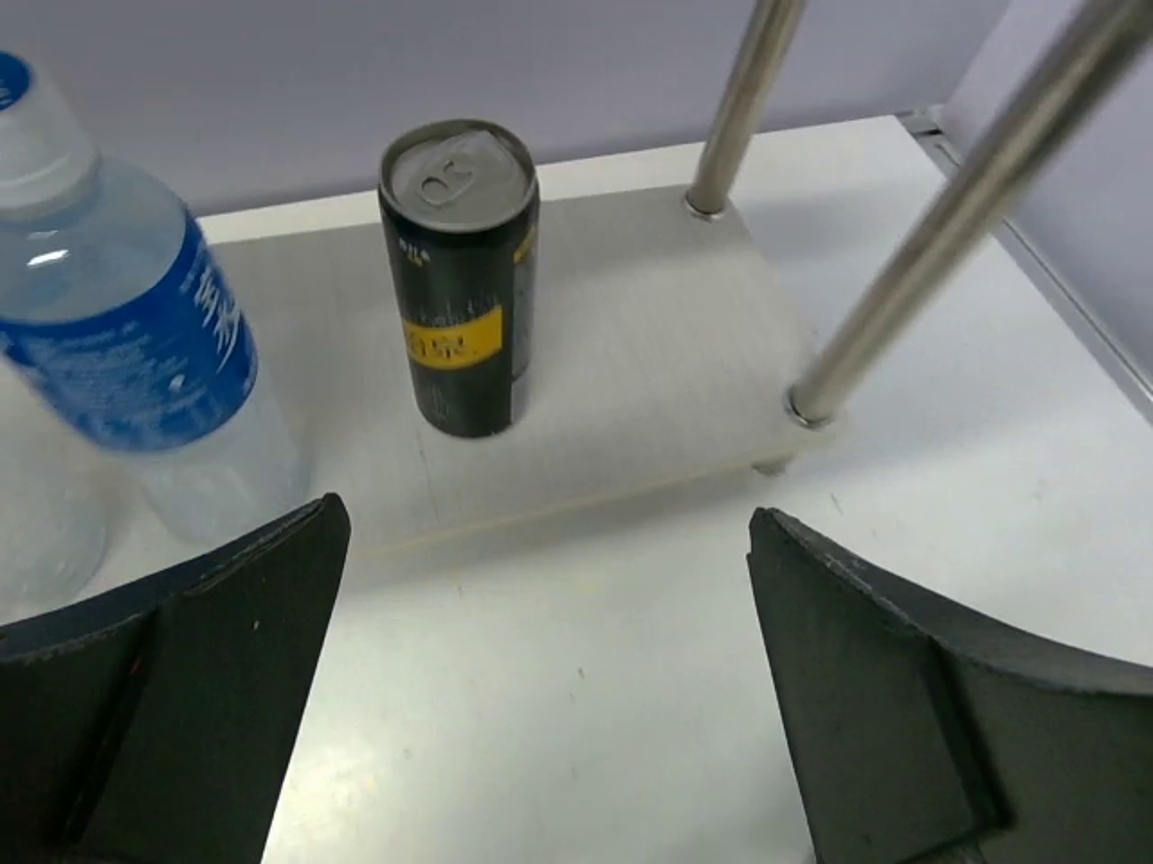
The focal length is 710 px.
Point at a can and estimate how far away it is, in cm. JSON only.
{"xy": [458, 193], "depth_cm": 23.6}
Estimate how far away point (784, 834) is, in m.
0.346
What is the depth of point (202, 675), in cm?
9.3
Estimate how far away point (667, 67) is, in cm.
52.4
